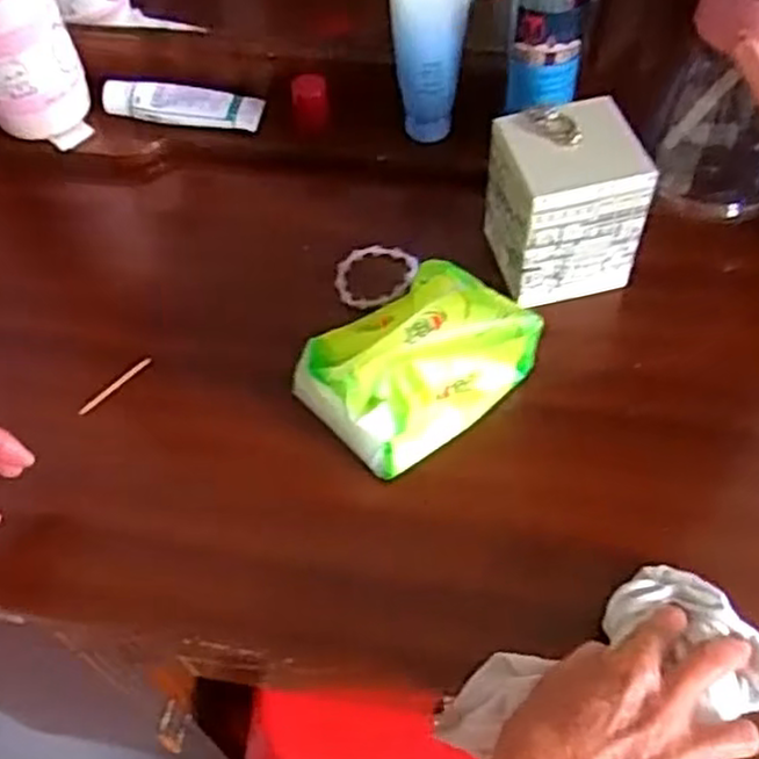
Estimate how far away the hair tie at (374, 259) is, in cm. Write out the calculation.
Edges: (334, 271), (418, 271)
True size ≈ 6.4 cm
Size in pixels = 418 − 334 = 84 px
Focal length ≈ 820 px
Distance = focal length × true size / size in pixels = 820 × 6.4 / 84 = 62.5 cm
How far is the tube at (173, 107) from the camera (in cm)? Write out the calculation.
Edges: (100, 97), (263, 114)
True size ≈ 14.1 cm
Size in pixels = √((263 − 100)² + (114 − 97)²) = 164 px
Distance = focal length × true size / size in pixels = 820 × 14.1 / 164 = 70.5 cm
